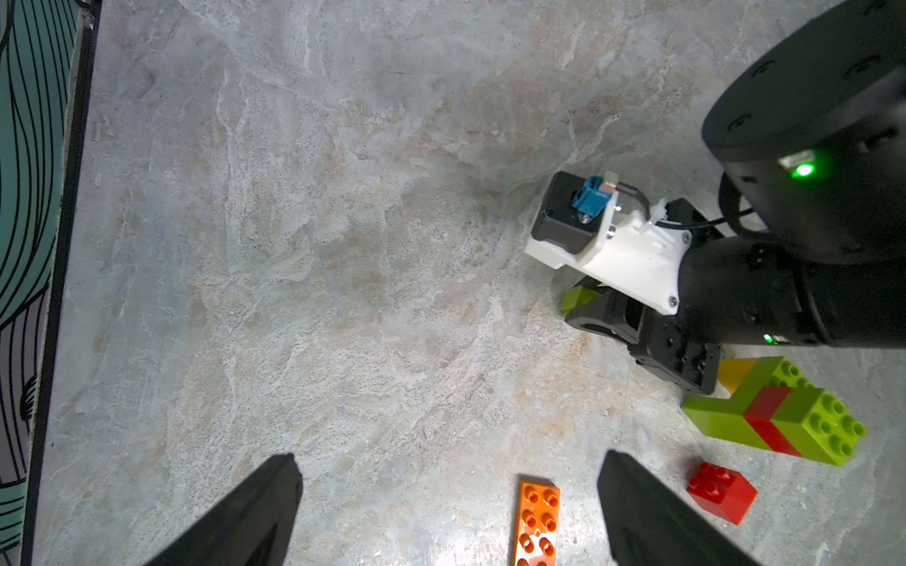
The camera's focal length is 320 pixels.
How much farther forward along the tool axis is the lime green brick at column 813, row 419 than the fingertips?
0.08 m.
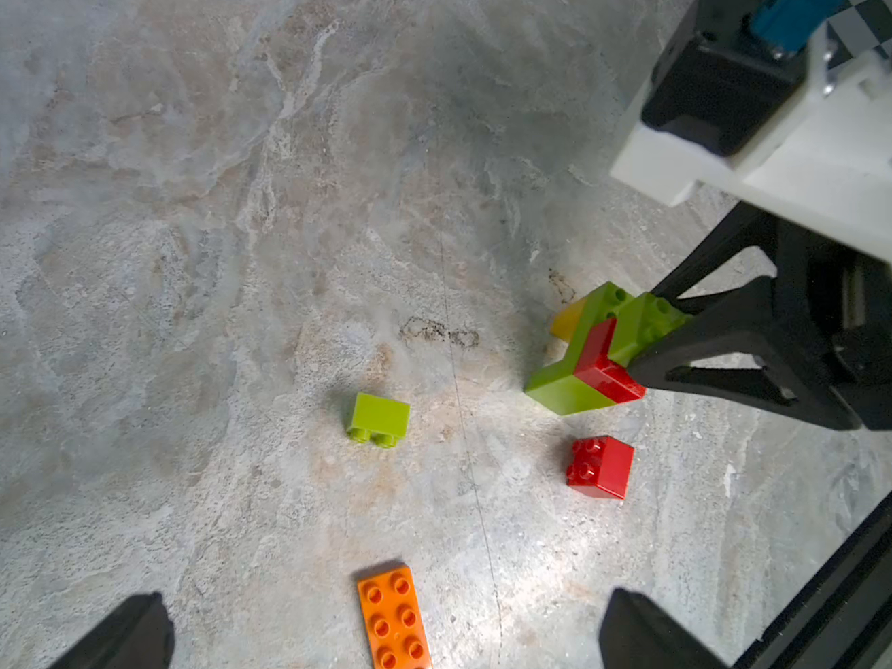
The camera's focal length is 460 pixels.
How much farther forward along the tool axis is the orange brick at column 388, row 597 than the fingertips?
0.11 m.
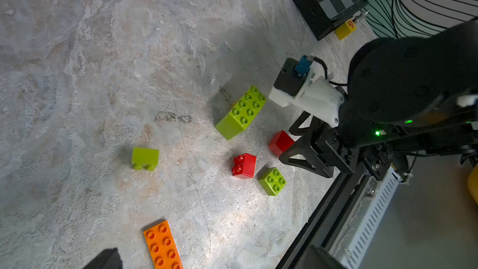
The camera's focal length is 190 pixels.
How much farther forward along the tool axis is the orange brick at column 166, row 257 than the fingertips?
0.10 m.
